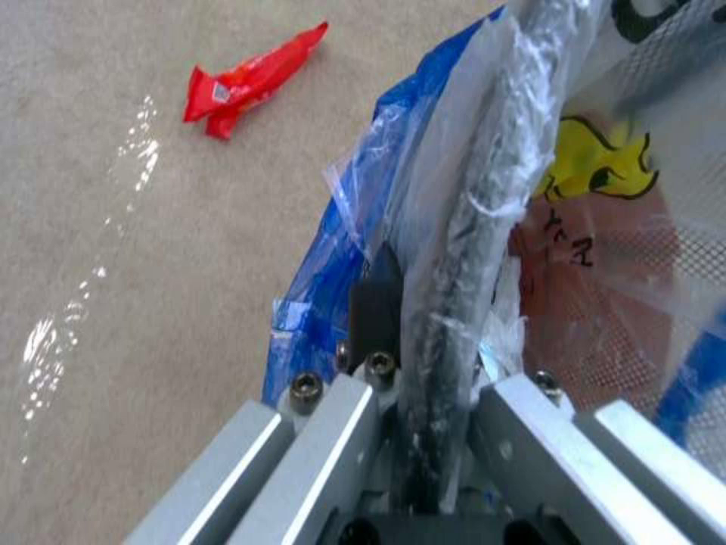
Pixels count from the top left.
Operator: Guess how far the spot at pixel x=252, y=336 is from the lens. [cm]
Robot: 39.8 centimetres.
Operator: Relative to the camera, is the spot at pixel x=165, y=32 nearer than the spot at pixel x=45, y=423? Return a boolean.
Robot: False
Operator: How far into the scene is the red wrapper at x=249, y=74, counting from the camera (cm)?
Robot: 46.0 centimetres.
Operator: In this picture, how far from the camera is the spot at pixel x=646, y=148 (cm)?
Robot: 16.4 centimetres.
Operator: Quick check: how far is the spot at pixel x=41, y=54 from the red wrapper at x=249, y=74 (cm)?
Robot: 24.0 centimetres.
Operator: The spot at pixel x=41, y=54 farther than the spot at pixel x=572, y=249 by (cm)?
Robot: 21.9 centimetres.
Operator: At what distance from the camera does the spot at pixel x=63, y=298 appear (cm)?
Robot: 36.2 centimetres.
